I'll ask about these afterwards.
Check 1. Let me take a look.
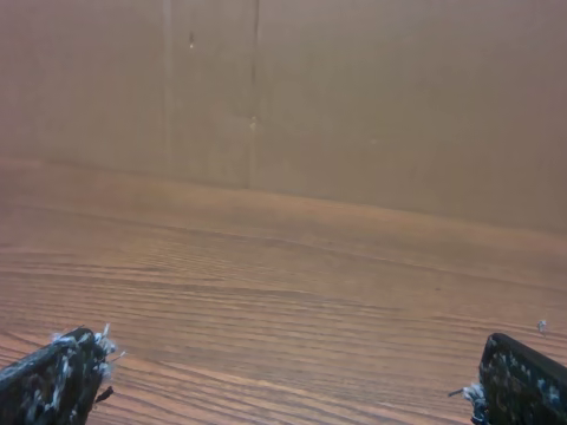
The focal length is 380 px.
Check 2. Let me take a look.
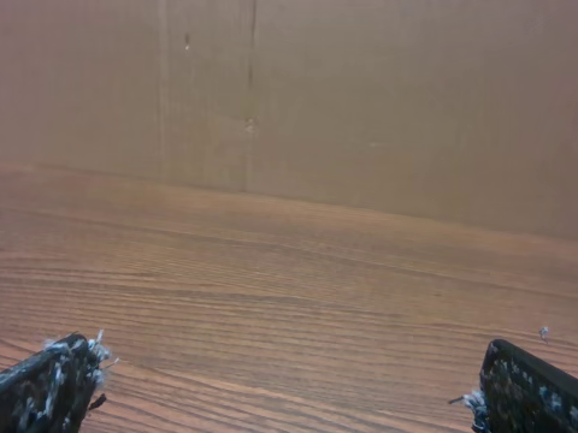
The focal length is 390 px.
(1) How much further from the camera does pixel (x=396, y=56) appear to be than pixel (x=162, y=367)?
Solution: 22.1 centimeters
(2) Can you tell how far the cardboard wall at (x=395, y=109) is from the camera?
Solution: 56.5 centimeters
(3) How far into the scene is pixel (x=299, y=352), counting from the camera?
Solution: 34.0 centimeters
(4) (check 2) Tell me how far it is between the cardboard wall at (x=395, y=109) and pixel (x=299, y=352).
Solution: 38.4 centimeters
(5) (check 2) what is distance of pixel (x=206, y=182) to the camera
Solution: 66.0 centimeters
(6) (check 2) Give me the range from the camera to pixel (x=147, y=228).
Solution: 52.2 centimeters
